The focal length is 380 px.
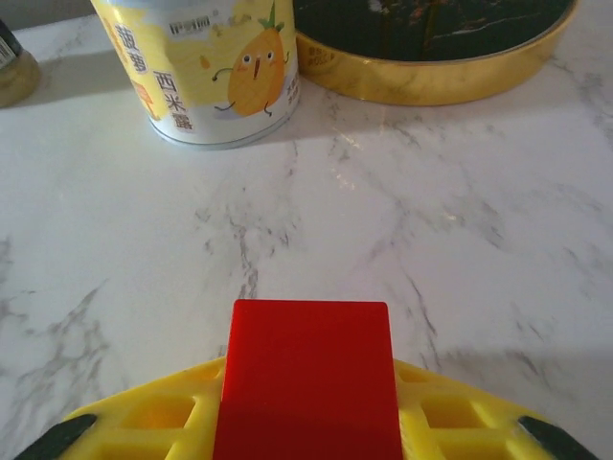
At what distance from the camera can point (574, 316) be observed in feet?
0.377

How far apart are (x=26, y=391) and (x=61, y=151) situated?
10.6 centimetres

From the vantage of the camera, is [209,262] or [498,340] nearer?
[498,340]

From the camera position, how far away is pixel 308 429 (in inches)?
2.52

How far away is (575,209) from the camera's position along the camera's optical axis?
13.5cm

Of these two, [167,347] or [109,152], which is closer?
[167,347]

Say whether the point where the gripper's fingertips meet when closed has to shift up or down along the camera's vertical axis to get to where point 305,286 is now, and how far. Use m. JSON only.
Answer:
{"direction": "up", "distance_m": 0.018}

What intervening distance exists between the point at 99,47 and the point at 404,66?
17.4 centimetres

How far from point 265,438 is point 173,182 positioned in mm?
118

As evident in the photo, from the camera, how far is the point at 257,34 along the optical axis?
13.2 cm

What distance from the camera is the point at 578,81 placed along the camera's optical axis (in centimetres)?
17.1

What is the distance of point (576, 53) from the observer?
0.598 ft

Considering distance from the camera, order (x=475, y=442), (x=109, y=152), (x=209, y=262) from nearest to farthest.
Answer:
1. (x=475, y=442)
2. (x=209, y=262)
3. (x=109, y=152)

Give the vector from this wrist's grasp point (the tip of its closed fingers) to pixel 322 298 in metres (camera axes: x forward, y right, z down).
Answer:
(0.031, 0.005, -0.015)

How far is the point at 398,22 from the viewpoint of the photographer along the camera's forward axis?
0.562 ft

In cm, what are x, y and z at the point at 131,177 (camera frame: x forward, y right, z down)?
(15.9, -7.4, -2.3)

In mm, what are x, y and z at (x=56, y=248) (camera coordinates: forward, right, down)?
(142, -95, 6)

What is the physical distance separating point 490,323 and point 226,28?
0.127m

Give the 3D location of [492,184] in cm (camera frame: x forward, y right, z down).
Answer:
(14.4, 7.2, -1.9)

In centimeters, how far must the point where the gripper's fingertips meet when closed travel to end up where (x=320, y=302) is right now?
2.6

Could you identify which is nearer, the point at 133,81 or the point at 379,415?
the point at 379,415

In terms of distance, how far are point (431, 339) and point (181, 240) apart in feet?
0.306

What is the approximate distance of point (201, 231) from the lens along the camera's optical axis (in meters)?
0.142

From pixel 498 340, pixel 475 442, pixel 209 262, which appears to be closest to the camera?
pixel 475 442

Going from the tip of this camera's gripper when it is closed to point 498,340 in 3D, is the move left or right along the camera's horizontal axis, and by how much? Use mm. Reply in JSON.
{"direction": "right", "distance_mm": 57}

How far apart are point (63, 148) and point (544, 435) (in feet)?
0.656

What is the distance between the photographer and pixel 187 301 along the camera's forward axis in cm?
12.7
